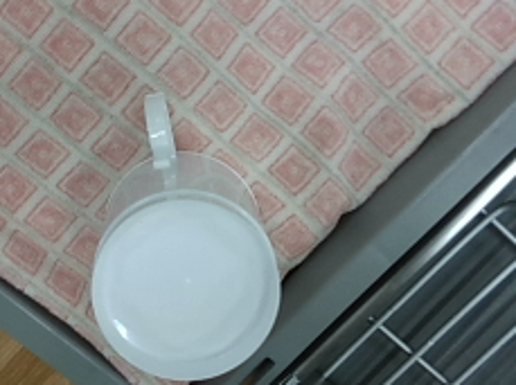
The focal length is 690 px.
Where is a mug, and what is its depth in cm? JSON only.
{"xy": [185, 282], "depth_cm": 24.4}
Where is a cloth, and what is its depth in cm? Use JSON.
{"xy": [14, 50], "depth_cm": 29.6}
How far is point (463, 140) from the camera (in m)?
0.292
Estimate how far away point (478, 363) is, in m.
0.400
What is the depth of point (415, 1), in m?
0.295
